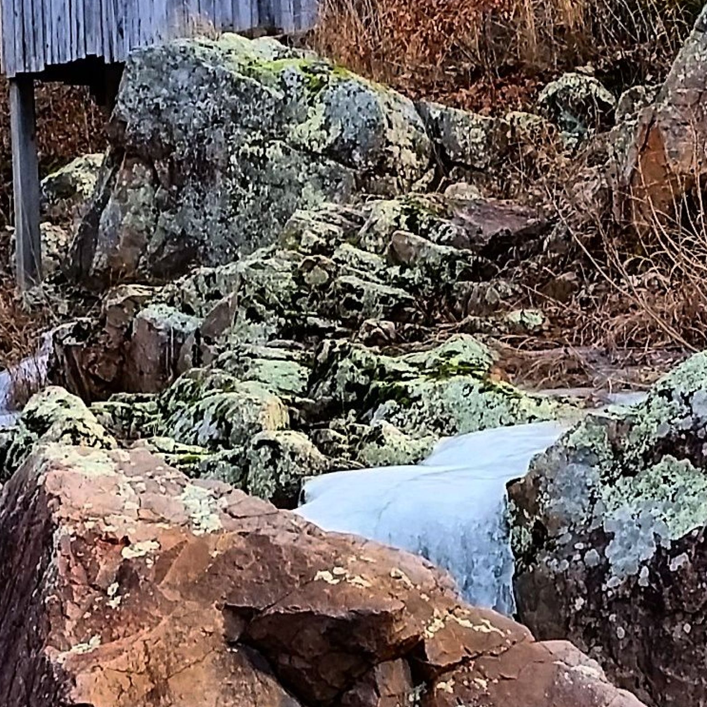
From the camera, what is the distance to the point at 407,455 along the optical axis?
6757 mm

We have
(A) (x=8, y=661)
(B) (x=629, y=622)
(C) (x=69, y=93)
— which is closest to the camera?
(A) (x=8, y=661)

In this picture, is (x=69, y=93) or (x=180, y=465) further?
(x=69, y=93)

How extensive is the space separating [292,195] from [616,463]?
590 centimetres

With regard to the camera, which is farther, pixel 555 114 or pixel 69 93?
pixel 69 93

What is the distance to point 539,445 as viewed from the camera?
6528 millimetres

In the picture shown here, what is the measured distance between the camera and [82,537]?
366cm

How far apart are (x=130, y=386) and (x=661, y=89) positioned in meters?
3.21

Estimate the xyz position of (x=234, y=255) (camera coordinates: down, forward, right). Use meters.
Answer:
(-0.62, 11.22, -0.75)

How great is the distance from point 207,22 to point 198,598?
1274 centimetres

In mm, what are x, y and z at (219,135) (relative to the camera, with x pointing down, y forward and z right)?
(-1394, 11411, -855)

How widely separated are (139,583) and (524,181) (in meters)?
7.29

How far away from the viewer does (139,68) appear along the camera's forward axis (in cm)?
1200

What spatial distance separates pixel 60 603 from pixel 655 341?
485 cm

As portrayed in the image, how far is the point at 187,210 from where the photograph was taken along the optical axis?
1153cm

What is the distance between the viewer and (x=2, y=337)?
13.4m

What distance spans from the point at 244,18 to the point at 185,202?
5138 mm

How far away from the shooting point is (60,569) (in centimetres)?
361

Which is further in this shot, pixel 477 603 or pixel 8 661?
pixel 477 603

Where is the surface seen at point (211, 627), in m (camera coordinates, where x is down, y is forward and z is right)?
(0.56, 3.63, -0.29)

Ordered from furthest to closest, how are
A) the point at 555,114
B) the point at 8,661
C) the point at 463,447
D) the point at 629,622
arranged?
the point at 555,114, the point at 463,447, the point at 629,622, the point at 8,661

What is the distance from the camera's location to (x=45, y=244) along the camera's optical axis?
1828cm

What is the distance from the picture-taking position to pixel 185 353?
356 inches
